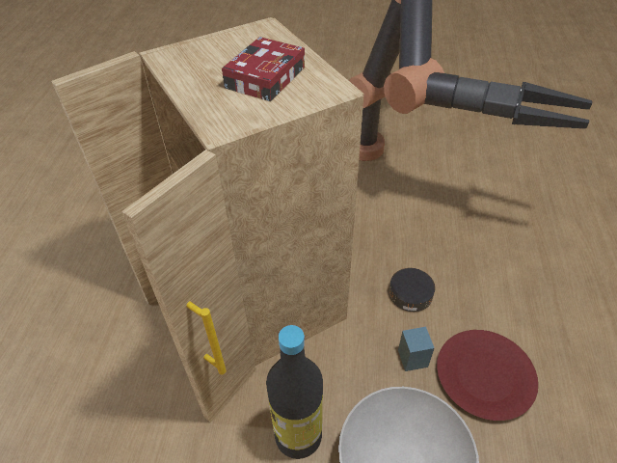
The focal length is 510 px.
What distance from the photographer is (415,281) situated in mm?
982

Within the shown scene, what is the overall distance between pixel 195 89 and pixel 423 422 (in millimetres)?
598

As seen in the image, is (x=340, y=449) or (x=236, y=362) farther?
(x=236, y=362)

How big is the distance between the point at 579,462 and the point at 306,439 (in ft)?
1.399

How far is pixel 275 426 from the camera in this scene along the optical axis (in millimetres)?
743

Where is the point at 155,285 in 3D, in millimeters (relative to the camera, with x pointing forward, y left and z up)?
(562, 168, -59)

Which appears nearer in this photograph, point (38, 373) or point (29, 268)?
point (38, 373)

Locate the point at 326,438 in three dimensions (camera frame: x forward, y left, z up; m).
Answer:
(0.818, -0.028, -0.330)

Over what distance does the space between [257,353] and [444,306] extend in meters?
0.370

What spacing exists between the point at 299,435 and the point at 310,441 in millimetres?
42

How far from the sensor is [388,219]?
1141 mm

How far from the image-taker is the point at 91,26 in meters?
1.786

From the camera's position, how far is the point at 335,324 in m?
0.959

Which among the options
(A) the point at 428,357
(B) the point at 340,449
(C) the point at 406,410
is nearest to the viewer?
(B) the point at 340,449

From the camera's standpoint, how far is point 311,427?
0.724 meters

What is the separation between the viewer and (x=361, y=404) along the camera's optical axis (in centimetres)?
77.6

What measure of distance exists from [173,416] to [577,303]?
0.772 metres

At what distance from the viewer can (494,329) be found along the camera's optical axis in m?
0.948

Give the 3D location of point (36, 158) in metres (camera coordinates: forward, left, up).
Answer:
(1.301, 0.692, 0.185)

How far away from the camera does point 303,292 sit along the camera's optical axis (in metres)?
0.828

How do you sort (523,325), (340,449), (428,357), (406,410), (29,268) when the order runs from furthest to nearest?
1. (29,268)
2. (523,325)
3. (428,357)
4. (406,410)
5. (340,449)

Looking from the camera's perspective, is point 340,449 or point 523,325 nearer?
point 340,449

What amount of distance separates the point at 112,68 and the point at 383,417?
2.120 ft
